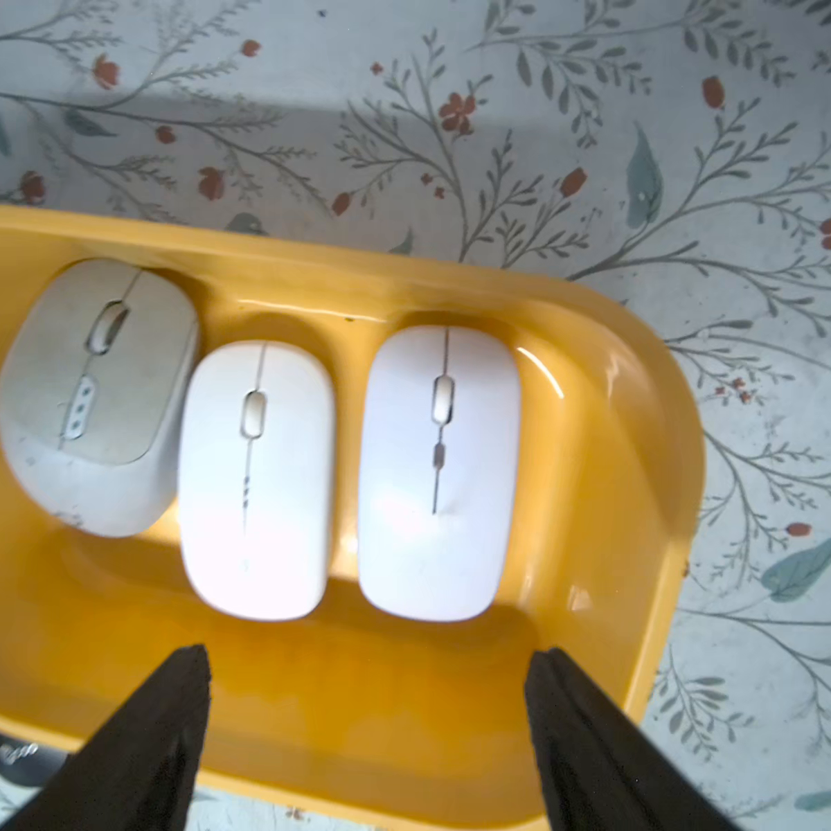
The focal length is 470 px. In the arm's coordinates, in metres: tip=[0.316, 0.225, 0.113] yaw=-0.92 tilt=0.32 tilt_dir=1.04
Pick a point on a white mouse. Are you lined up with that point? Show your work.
White mouse: at (256, 440)
Going straight down, the gripper lands at: (403, 517)
Error right in the image ≈ -0.054 m
Error up in the image ≈ 0.026 m
Image right, in the arm's axes = (cos(yaw), sin(yaw)) = (cos(-0.92), sin(-0.92)) = (0.606, -0.796)
Image up, in the arm's axes = (-sin(yaw), cos(yaw)) = (0.796, 0.606)
Move = error right × image right + error up × image up = -0.054 × (0.606, -0.796) + 0.026 × (0.796, 0.606) = (-0.012, 0.059) m
Target = tip + move = (0.316, 0.225) + (-0.012, 0.059) = (0.304, 0.284) m
Distance to move = √((-0.012)² + 0.059²) = 0.060 m
Lined up (within 0.02 m)? 0.060 ≥ 0.02, so no
